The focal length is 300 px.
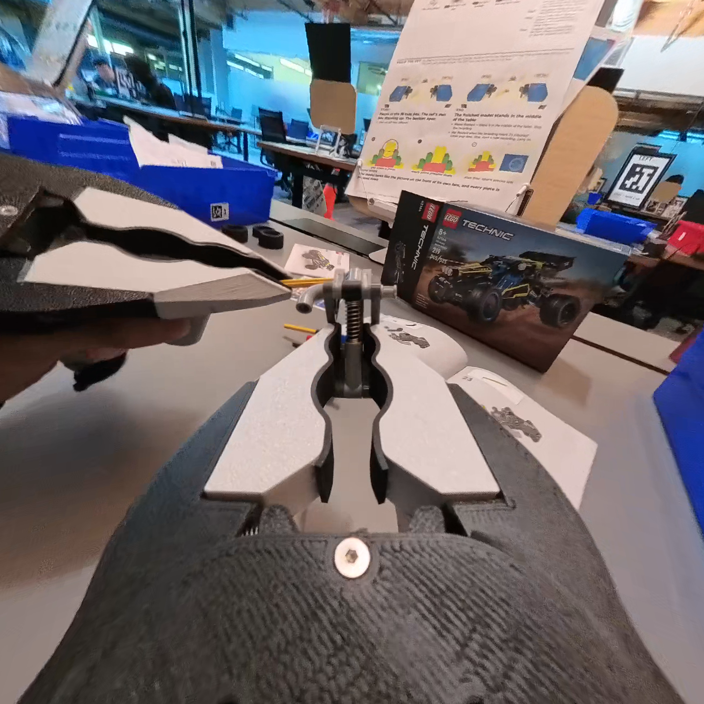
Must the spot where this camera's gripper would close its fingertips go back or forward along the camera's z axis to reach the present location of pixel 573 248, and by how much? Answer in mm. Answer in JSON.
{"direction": "forward", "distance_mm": 139}

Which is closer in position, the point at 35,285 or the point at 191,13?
the point at 35,285

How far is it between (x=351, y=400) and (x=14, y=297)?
0.668 ft

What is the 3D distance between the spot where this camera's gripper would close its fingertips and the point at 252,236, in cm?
50.7

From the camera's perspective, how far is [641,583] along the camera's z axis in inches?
6.92

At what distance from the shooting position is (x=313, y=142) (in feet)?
15.124

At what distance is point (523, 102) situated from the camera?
0.414 m

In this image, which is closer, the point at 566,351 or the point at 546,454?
the point at 546,454

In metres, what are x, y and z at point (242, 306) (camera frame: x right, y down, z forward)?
(-0.055, -0.023, 0.150)

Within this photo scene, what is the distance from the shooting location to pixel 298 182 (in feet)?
7.908

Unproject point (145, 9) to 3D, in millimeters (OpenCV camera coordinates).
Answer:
(-3252, -5377, 4640)

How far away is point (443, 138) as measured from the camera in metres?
0.461

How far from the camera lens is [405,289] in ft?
1.426

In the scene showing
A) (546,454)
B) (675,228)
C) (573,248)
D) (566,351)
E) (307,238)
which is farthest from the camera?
(675,228)

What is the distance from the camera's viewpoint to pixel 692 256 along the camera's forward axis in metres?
1.168

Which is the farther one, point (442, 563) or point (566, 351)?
point (566, 351)

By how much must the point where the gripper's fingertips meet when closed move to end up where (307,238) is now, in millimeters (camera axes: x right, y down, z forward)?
(-94, -224, 465)

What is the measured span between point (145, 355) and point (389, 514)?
23.7cm

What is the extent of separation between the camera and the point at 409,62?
49.0 centimetres

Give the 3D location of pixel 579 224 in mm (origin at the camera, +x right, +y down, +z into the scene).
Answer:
(1290, -722, 1678)

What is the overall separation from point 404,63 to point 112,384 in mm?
634

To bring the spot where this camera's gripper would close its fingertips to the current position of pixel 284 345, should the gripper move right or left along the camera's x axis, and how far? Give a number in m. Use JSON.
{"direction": "left", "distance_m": 0.069}

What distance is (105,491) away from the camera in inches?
6.50

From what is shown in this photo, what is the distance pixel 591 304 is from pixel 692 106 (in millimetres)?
7172

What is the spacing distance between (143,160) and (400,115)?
1.570 feet

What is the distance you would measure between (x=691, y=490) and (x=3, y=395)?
1.528 feet

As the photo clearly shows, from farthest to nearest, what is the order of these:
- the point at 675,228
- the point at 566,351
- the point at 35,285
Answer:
1. the point at 675,228
2. the point at 566,351
3. the point at 35,285
